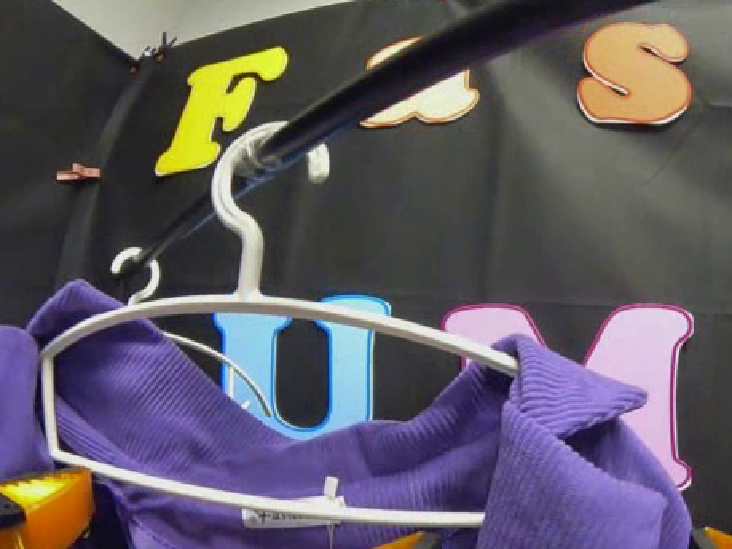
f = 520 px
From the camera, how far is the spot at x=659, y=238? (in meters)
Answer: 0.618 meters from the camera.
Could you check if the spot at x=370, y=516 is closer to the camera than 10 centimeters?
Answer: no
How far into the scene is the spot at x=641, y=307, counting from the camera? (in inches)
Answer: 23.6 inches or so.
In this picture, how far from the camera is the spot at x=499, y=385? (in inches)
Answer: Close to 8.0 inches.
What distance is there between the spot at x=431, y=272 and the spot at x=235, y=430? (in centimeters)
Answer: 49.9 centimeters
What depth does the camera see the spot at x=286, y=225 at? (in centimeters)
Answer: Maybe 84.9 centimeters.
